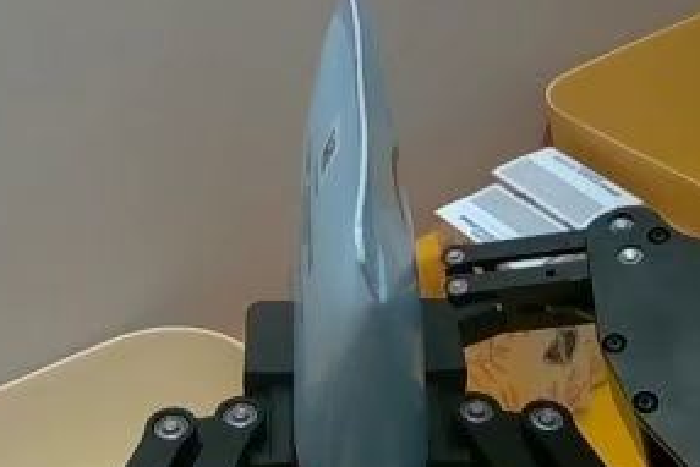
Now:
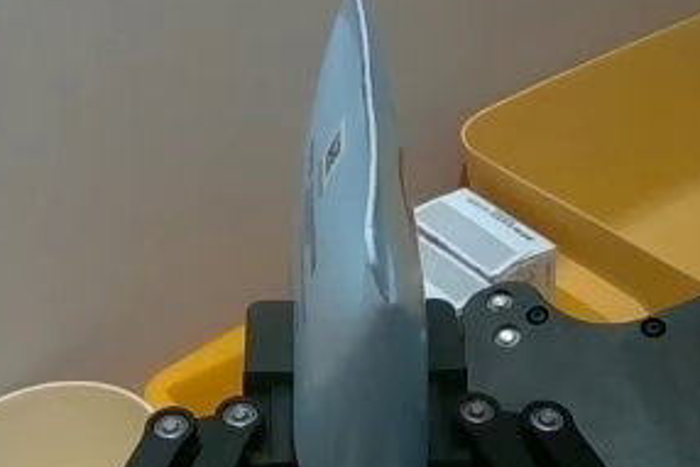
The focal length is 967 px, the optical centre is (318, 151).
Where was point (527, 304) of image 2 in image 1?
[647, 226]
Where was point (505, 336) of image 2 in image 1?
[628, 254]
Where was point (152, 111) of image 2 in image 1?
[253, 67]
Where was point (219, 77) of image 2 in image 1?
[316, 35]
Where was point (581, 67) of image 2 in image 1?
[664, 31]
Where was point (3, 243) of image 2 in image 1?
[114, 192]
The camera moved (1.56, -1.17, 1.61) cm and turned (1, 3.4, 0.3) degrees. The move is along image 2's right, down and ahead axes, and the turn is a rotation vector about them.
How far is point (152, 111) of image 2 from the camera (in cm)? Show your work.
In image 1: (253, 67)
Lens distortion: small
Without the rotation = (253, 67) rotated by (-1, -3.4, -0.3) degrees = (195, 84)
Shift in x = 195 - 152 = 43 px
Pixels from centre = 195 - 318 = -123 px
Depth = (focal length * move right - pixels from centre * move ahead) / shift = (967 * 1.56 - (-123) * 1.61) / 43 = (1508.52 - (-198.03)) / 43 = 1706.55 / 43 = 39.7 cm
